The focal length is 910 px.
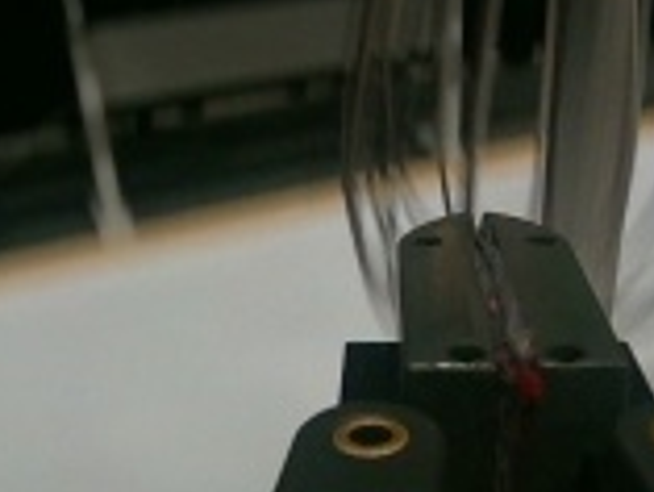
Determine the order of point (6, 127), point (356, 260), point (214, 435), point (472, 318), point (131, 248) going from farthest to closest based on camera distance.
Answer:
point (6, 127)
point (131, 248)
point (356, 260)
point (214, 435)
point (472, 318)

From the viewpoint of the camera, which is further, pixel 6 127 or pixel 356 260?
pixel 6 127

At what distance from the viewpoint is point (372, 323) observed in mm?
386

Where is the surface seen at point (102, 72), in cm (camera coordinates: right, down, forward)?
(-42.0, -32.5, 174.5)

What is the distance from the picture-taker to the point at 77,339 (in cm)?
39.2

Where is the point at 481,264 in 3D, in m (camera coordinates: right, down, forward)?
(0.019, 0.002, 0.109)

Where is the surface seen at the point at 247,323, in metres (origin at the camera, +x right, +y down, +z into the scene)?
(-0.034, 0.034, 0.396)

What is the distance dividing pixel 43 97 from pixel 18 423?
1503mm

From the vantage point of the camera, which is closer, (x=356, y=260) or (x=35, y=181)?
(x=356, y=260)

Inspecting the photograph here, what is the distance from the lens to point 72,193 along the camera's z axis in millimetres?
1849

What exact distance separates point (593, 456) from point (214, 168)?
191.1cm

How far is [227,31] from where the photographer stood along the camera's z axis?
5.935 feet

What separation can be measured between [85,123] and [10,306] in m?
1.414

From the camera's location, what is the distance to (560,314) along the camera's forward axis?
91 mm

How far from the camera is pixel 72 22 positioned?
168.8cm

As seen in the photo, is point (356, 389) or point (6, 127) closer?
point (356, 389)

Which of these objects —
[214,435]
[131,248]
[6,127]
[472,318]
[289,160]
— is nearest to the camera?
[472,318]

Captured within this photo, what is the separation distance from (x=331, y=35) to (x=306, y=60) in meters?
0.074

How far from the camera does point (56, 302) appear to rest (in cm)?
41.7

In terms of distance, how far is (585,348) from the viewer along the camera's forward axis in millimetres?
84

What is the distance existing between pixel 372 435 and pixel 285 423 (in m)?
0.265

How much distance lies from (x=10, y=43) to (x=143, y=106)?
26.5cm

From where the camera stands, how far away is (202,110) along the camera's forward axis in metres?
1.883
